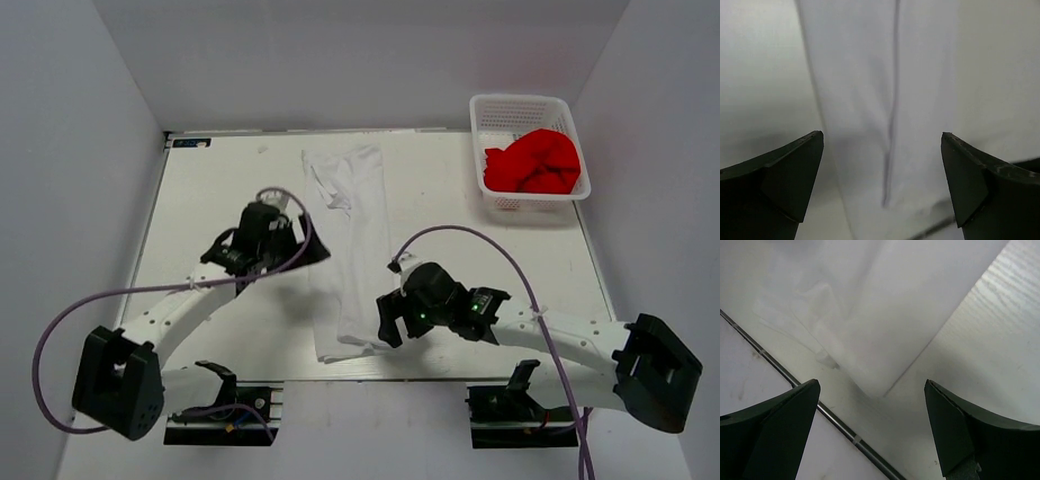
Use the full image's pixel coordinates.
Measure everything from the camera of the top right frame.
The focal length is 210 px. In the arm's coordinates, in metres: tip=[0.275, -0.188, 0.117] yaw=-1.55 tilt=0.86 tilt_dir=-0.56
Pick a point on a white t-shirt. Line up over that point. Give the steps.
White t-shirt: at (877, 89)
Spot straight below the gripper: (833, 111)
Offset right in the picture ≈ 0.056 m
Offset up in the picture ≈ 0.024 m
Picture right, in the arm's axes = (cos(yaw), sin(yaw)) = (cos(-1.55), sin(-1.55)) = (0.021, -1.000)
Picture up, in the arm's axes = (-sin(yaw), cos(yaw)) = (1.000, 0.021)
Move = offset right × picture right + offset up × picture up = 0.056 × (0.021, -1.000) + 0.024 × (1.000, 0.021) = (0.025, -0.055) m
New position = tip + move = (0.275, -0.188) + (0.025, -0.055) = (0.300, -0.243) m
Length of the move = √(0.025² + (-0.055)²) = 0.060 m
Already lined up (within 0.02 m)? 0.060 ≥ 0.02, so no
